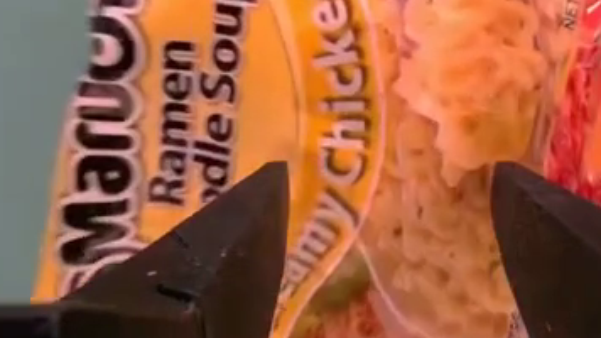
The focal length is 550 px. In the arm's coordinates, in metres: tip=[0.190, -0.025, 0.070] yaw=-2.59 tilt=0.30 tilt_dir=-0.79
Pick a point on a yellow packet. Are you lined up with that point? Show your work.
Yellow packet: pixel (321, 85)
Where the gripper would land: (409, 192)
Offset right in the image ~ -0.018 m
Offset up in the image ~ 0.022 m
Image right, in the arm's axes = (cos(yaw), sin(yaw)) = (cos(-2.59), sin(-2.59)) = (-0.852, -0.524)
Image up, in the arm's axes = (-sin(yaw), cos(yaw)) = (0.524, -0.852)
Move = offset right * image right + offset up * image up = -0.018 * (-0.852, -0.524) + 0.022 * (0.524, -0.852) = (0.027, -0.009) m
Target = tip + move = (0.190, -0.025) + (0.027, -0.009) = (0.217, -0.034) m
Distance to move = sqrt(0.027**2 + (-0.009)**2) = 0.028 m
Lined up (within 0.02 m)? 0.028 >= 0.02, so no
